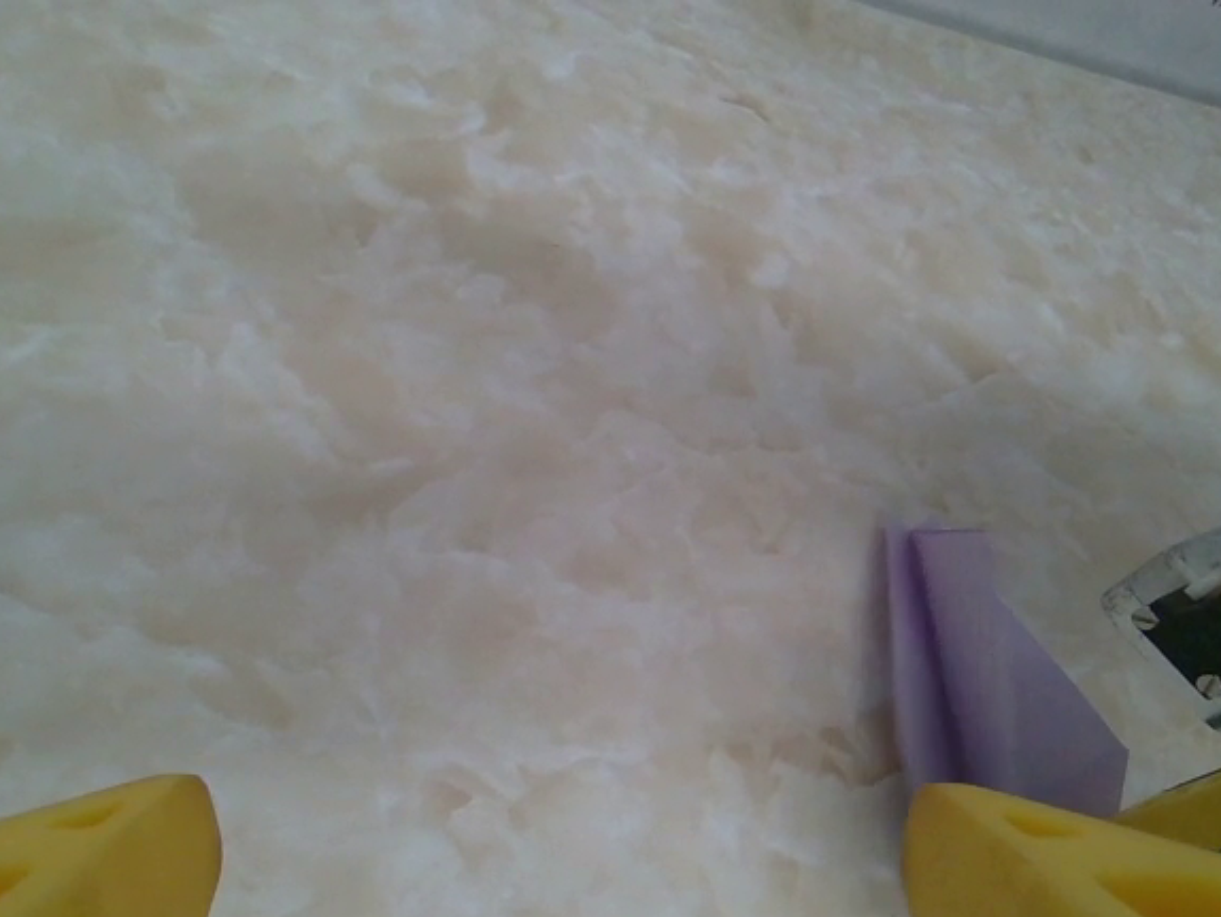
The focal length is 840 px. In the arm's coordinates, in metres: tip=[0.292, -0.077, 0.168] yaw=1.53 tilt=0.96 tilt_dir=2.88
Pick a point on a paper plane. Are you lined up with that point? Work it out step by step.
Paper plane: at (985, 681)
Spot straight below the gripper: (382, 892)
Error right in the image ~ 0.210 m
Error up in the image ~ 0.076 m
Image right, in the arm's axes = (cos(yaw), sin(yaw)) = (cos(1.53), sin(1.53)) = (0.041, 0.999)
Image up, in the arm's axes = (-sin(yaw), cos(yaw)) = (-0.999, 0.041)
Move = error right * image right + error up * image up = 0.210 * (0.041, 0.999) + 0.076 * (-0.999, 0.041) = (-0.067, 0.213) m
New position = tip + move = (0.292, -0.077) + (-0.067, 0.213) = (0.225, 0.136) m
Length of the move = sqrt((-0.067)**2 + 0.213**2) = 0.223 m
Lined up (within 0.02 m)? 0.223 >= 0.02, so no
